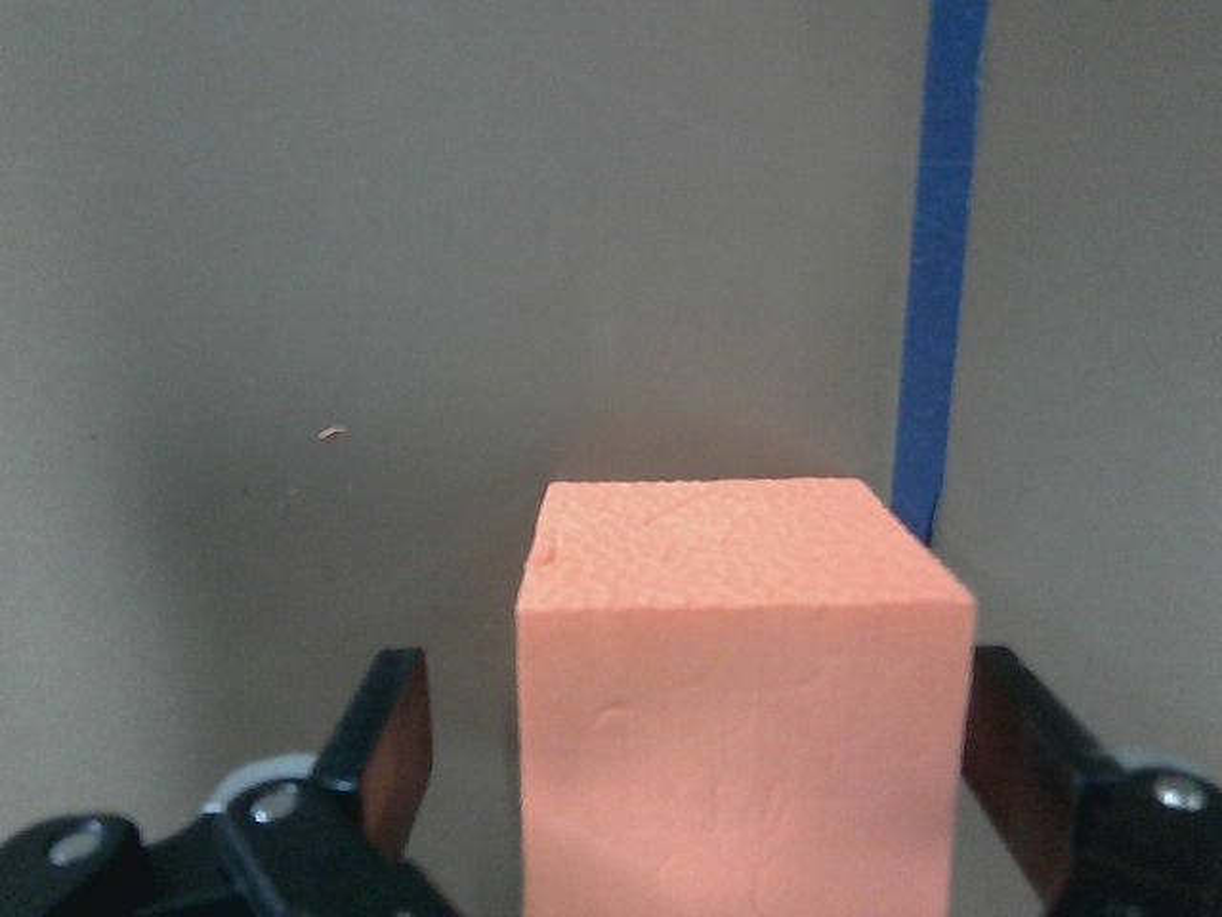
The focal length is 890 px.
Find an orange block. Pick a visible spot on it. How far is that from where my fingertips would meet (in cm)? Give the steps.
Where the fingertips would meet: at (690, 672), depth ~ 15.9 cm
Orange block: at (745, 650), depth ~ 11.4 cm
Ahead = object depth - fingertip depth = 11.4 - 15.9 = -4.5 cm
Right of the fingertips ~ 0.4 cm
Down from the fingertips ~ -1.4 cm
Total distance = sqrt(ahead**2 + right**2 + down**2) = sqrt((-4.5)**2 + 0.4**2 + (-1.4)**2) = 4.7 cm
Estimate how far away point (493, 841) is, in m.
0.19
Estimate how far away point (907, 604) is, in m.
0.11
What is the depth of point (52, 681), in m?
0.18
